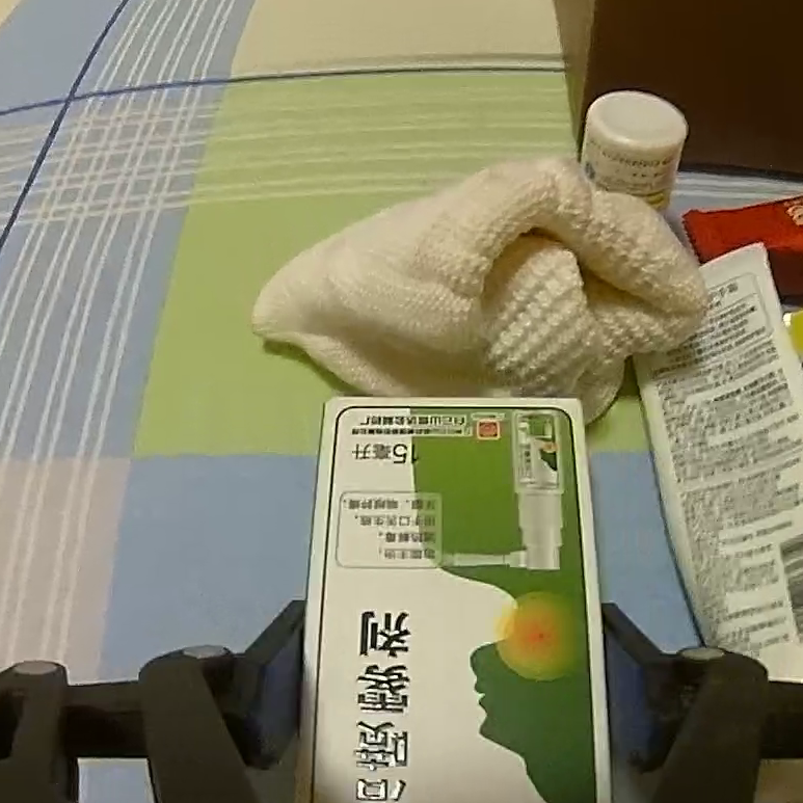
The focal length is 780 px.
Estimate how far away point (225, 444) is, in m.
0.196
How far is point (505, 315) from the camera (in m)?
0.166
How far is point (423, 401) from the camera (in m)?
0.161
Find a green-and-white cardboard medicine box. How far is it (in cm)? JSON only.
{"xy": [451, 620], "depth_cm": 13.2}
